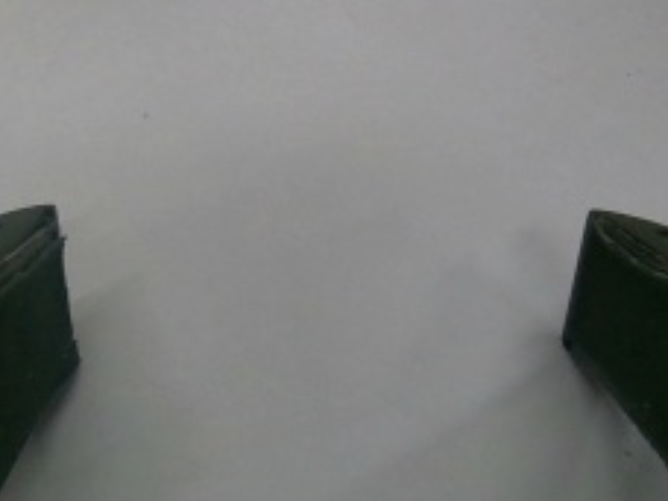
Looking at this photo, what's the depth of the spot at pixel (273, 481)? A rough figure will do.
9 cm.

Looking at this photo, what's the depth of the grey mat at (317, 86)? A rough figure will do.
14 cm.

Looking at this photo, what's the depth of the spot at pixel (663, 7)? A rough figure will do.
17 cm.

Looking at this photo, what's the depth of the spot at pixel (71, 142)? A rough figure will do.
12 cm.

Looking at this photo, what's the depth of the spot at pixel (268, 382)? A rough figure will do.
10 cm.

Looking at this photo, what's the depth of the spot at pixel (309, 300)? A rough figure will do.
11 cm.

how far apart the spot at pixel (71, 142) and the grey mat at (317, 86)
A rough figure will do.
5 cm.

